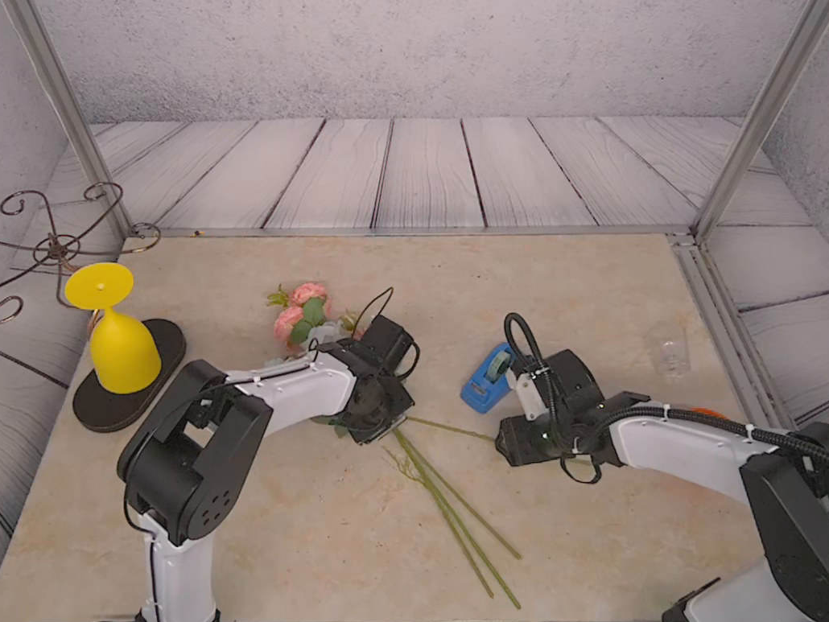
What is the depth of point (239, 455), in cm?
50.9
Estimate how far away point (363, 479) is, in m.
0.906
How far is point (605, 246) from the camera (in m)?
1.215
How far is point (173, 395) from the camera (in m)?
0.533
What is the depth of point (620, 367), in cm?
103.5
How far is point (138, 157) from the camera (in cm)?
114.1
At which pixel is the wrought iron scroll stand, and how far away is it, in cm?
(57, 249), 77.4 cm
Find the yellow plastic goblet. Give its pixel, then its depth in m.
(122, 353), 0.770 m
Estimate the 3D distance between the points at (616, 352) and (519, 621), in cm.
47.0
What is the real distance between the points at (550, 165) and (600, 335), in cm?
33.7
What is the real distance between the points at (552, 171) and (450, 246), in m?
0.244
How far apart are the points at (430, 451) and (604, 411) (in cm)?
33.0
